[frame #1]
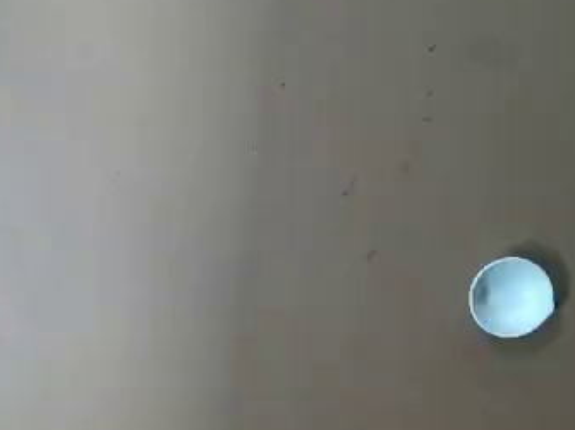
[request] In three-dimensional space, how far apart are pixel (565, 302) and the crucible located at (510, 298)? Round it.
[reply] 5 cm
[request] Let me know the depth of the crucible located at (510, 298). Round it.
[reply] 55 cm
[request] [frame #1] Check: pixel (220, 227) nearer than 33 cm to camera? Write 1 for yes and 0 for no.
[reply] 0
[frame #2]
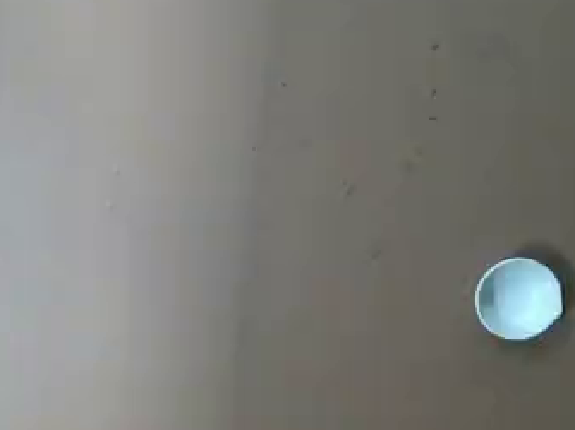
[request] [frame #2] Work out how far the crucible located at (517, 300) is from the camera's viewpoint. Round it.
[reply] 54 cm
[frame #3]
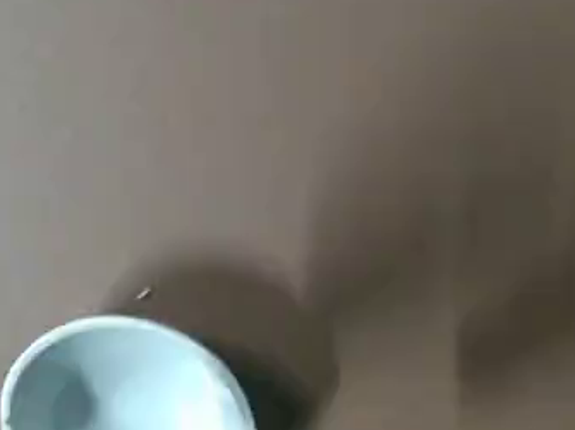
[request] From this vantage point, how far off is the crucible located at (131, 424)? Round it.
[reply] 18 cm
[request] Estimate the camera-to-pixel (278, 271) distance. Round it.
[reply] 17 cm
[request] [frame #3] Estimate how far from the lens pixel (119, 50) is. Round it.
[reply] 16 cm
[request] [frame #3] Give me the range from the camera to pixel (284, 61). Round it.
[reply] 16 cm
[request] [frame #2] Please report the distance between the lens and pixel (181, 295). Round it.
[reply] 56 cm
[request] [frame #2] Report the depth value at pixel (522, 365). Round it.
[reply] 55 cm
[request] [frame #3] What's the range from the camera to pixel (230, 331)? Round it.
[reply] 18 cm
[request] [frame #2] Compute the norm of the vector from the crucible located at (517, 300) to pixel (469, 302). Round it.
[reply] 4 cm
